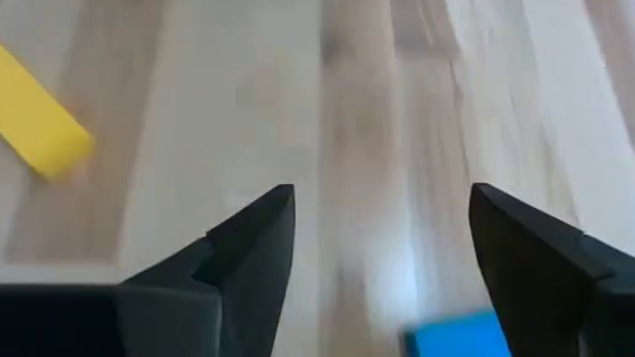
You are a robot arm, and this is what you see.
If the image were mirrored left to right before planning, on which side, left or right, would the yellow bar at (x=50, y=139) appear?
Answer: Right.
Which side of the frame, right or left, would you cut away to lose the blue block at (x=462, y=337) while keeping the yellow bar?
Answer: Right.
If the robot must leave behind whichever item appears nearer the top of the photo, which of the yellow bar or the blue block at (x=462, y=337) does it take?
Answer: The blue block.
